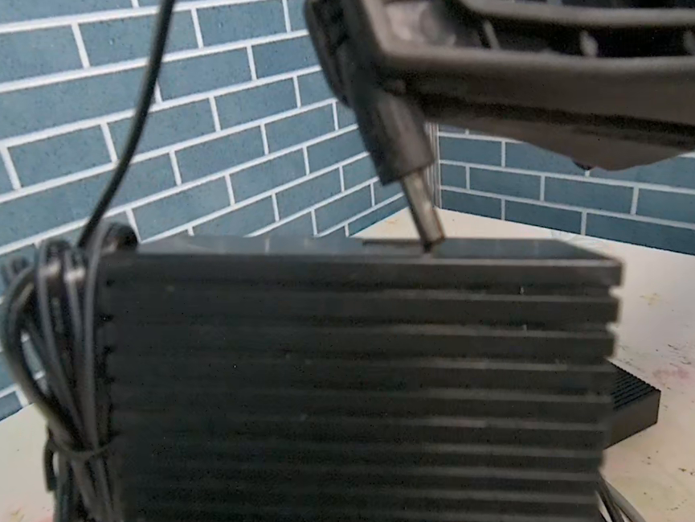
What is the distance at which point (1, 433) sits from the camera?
0.47 meters

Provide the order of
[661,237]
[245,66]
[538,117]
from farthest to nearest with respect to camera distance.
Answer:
1. [661,237]
2. [245,66]
3. [538,117]

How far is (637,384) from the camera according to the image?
1.282 ft

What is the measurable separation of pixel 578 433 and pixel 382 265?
0.105 ft

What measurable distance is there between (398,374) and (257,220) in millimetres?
642

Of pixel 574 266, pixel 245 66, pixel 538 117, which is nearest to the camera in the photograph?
pixel 574 266

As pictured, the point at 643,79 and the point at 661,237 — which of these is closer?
the point at 643,79

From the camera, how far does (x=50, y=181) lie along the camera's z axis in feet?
1.68

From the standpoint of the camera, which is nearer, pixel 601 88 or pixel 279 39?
pixel 601 88

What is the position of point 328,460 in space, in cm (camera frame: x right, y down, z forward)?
(-0.3, 2.5, 7.1)

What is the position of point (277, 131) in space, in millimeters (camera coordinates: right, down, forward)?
(-90, -147, 691)

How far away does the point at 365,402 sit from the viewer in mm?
69

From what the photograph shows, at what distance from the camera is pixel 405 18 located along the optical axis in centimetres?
7.0

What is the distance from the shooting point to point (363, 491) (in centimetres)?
7.0

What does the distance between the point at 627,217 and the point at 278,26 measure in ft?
1.65

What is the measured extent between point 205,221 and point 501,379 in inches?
23.98

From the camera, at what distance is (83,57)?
51.5 cm

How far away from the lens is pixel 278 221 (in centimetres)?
72.1

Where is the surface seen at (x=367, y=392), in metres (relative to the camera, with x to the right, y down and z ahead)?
(0.002, 0.016, 0.069)

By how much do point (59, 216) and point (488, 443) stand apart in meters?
0.55

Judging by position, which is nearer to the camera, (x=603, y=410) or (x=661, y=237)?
(x=603, y=410)

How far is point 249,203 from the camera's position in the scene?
683 millimetres

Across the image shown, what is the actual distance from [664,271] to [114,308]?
0.64 meters
